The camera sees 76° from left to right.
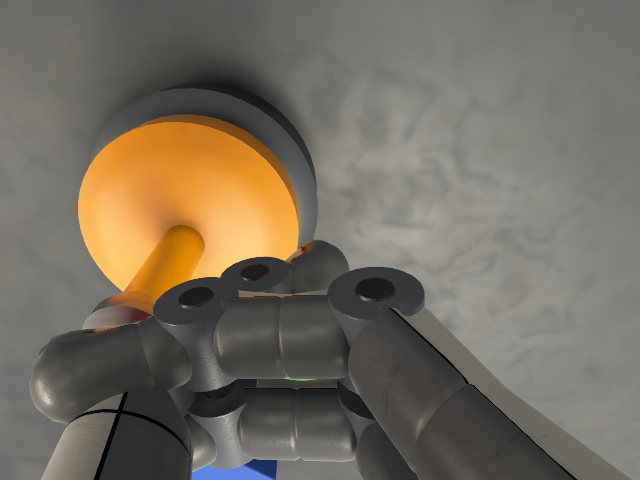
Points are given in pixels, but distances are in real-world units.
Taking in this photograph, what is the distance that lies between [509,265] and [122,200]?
0.770 feet

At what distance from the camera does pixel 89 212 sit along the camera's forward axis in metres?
0.178

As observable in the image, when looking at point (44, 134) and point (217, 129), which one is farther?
point (44, 134)

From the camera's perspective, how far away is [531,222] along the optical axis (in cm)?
25.8

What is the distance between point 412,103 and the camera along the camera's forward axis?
0.223m

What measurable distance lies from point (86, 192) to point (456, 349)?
17.2 centimetres

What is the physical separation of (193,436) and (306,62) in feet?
0.611

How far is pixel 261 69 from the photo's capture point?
8.38 inches

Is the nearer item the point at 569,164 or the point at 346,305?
the point at 346,305

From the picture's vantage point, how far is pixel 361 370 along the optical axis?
0.064 metres

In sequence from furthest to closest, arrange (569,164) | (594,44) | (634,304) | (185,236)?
1. (634,304)
2. (569,164)
3. (594,44)
4. (185,236)

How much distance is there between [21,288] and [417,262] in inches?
10.26

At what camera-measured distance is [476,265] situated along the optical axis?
10.67 inches

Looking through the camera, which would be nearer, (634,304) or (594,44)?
(594,44)

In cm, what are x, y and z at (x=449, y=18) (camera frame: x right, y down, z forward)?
(6.5, -11.1, 20.5)

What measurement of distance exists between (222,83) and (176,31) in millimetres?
32

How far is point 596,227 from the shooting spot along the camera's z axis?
0.857ft

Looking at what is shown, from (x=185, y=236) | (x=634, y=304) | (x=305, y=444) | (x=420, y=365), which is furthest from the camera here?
(x=634, y=304)

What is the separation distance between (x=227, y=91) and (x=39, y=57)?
0.330ft

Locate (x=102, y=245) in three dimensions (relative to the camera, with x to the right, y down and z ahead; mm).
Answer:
(-96, 2, 180)

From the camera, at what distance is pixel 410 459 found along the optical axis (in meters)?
0.054

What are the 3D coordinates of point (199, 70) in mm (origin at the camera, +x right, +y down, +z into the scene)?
(-63, -88, 212)

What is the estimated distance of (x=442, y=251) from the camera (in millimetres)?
265
